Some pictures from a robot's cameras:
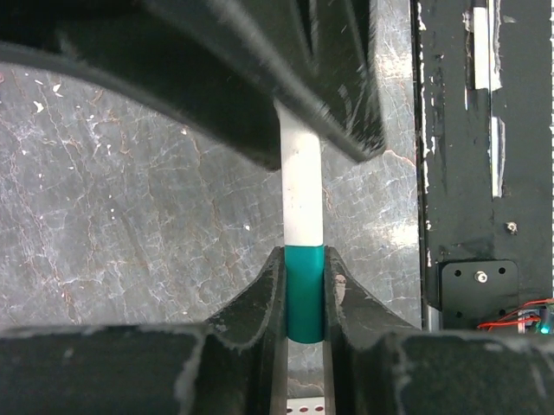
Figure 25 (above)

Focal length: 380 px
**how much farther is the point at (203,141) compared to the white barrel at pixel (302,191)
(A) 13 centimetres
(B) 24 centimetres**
B

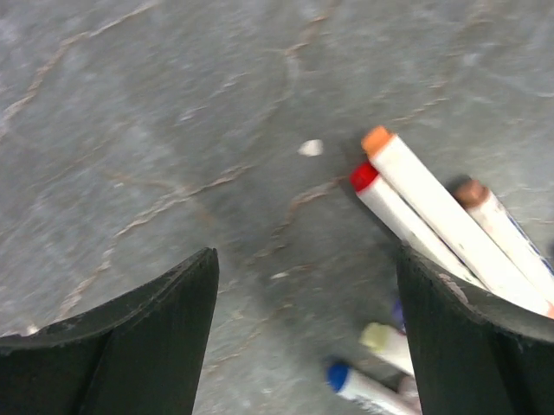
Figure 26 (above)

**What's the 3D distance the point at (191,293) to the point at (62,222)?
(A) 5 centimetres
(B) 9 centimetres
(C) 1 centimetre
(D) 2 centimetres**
B

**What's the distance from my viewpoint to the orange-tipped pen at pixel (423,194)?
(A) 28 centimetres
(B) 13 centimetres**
B

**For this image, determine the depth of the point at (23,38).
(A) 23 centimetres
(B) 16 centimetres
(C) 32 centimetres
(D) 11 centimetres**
B

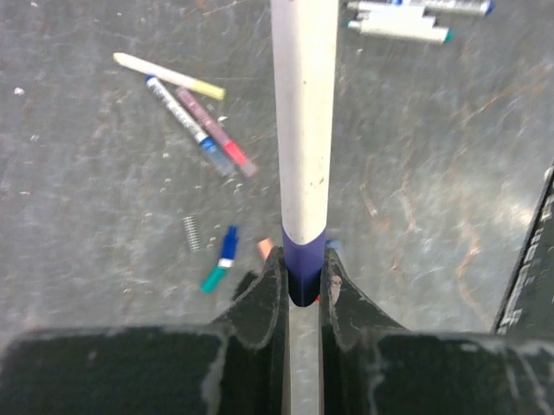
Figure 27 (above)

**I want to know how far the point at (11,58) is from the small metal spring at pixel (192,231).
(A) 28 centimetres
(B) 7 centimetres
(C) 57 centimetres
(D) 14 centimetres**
A

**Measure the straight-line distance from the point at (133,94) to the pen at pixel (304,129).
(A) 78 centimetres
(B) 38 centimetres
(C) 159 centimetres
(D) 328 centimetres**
B

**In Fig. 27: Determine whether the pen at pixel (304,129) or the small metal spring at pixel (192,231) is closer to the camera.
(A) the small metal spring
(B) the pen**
B

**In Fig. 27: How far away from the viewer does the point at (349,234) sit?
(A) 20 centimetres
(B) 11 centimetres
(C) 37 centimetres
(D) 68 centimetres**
C

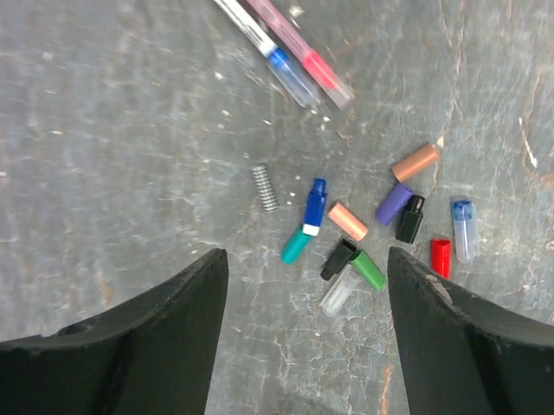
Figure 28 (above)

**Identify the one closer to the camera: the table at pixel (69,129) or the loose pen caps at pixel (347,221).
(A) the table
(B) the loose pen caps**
B

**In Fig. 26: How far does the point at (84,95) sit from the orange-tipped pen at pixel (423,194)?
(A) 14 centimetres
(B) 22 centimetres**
A

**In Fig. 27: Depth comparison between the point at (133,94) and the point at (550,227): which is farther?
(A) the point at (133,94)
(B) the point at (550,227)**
A

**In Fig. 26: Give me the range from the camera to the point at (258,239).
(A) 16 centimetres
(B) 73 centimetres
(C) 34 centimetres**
A

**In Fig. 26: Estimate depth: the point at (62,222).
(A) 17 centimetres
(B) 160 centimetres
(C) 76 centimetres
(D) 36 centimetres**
A

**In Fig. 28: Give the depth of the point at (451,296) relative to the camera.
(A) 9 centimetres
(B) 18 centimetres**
A

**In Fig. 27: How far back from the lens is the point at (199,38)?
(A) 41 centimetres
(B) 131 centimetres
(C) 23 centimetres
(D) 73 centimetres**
A

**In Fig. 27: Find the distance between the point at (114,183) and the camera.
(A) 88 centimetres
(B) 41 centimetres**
B

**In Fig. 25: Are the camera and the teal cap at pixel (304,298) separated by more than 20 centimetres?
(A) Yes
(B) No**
B

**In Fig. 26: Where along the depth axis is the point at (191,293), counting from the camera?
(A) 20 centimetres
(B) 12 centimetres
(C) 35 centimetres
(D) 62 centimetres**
B

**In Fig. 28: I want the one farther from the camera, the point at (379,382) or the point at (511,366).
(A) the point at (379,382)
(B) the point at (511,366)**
A

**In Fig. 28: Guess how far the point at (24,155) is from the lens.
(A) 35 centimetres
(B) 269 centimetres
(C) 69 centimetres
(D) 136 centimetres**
A

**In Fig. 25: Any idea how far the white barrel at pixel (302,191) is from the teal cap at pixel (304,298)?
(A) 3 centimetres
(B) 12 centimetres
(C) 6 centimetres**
A

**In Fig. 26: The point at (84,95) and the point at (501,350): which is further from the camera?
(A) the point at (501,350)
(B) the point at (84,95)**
B

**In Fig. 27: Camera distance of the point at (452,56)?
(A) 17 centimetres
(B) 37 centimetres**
B

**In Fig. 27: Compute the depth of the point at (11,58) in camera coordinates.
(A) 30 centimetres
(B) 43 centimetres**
B

